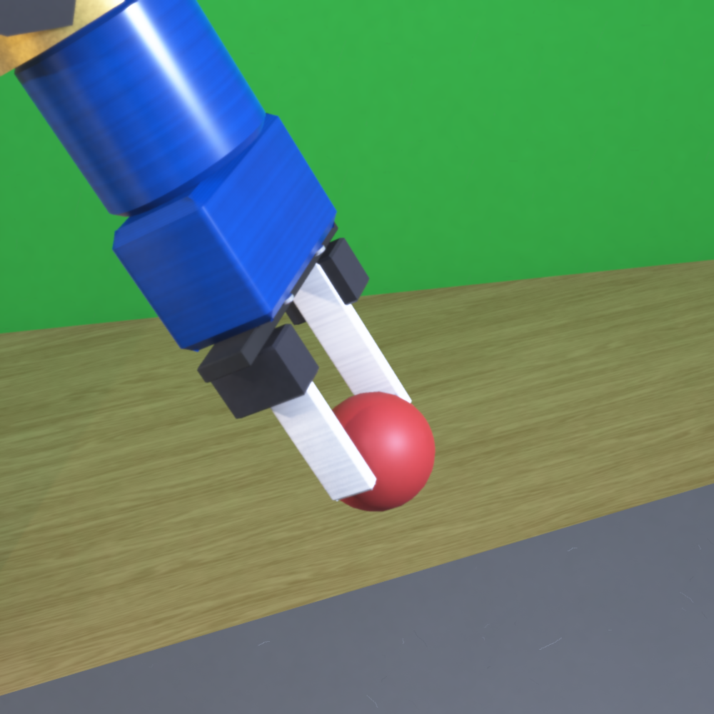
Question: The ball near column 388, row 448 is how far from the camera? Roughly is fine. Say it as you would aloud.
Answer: four hundred eighty millimetres

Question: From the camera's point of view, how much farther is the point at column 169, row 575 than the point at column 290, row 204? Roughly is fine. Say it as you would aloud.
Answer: one thousand eight hundred eighteen millimetres

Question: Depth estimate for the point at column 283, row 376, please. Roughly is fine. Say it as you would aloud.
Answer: four hundred forty-six millimetres

